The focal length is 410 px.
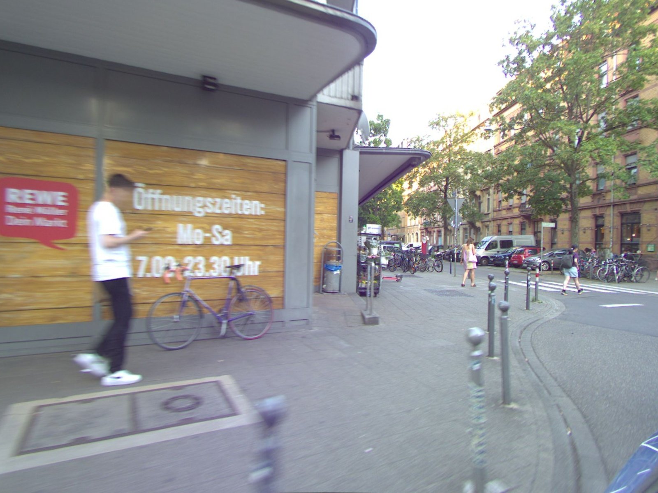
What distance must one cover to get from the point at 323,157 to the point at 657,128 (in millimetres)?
25645

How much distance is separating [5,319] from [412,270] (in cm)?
1711

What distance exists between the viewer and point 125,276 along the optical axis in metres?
4.20

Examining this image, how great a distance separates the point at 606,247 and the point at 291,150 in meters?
25.0

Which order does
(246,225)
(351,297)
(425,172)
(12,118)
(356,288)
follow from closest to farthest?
(12,118) < (246,225) < (351,297) < (356,288) < (425,172)

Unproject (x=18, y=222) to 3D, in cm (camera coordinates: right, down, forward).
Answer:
(-349, -26, 457)

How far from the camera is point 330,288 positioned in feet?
30.8

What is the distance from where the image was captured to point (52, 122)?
15.3 feet

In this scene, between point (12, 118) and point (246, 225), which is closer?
point (12, 118)

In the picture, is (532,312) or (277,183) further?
(532,312)

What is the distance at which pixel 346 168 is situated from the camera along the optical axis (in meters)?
9.76

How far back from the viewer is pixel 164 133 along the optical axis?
524 cm

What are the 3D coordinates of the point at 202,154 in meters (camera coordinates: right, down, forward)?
(-1.71, -1.20, 5.48)

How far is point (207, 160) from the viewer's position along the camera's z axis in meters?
5.53

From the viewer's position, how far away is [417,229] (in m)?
78.8

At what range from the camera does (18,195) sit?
457 cm

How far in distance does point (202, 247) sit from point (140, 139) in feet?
5.02

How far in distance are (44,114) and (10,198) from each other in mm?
992

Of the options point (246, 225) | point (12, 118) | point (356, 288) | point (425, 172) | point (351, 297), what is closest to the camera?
point (12, 118)

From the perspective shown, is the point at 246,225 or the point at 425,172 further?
the point at 425,172

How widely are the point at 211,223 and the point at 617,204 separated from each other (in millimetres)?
31081

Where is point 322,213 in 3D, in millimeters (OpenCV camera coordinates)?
(-159, -754, 9702)

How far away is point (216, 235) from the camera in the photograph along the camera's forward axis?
5.60 metres
